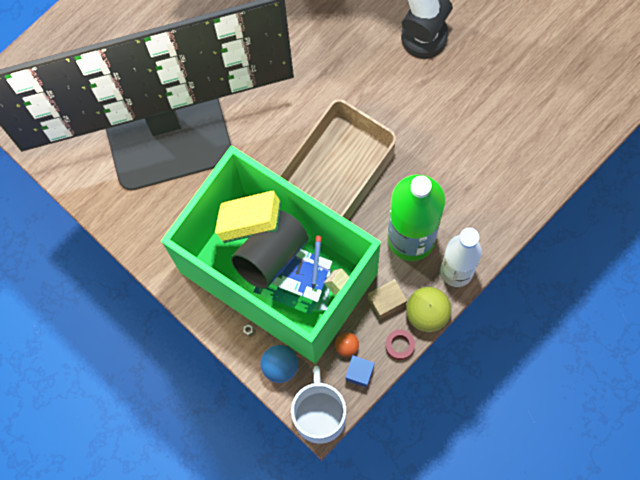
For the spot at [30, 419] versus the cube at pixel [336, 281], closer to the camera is the cube at pixel [336, 281].
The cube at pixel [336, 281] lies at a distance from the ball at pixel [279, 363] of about 17 centimeters.
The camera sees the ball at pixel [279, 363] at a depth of 201 centimeters.
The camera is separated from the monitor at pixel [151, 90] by 197 centimeters.
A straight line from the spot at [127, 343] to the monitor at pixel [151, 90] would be 90 centimeters long.
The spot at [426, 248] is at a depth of 206 centimeters.
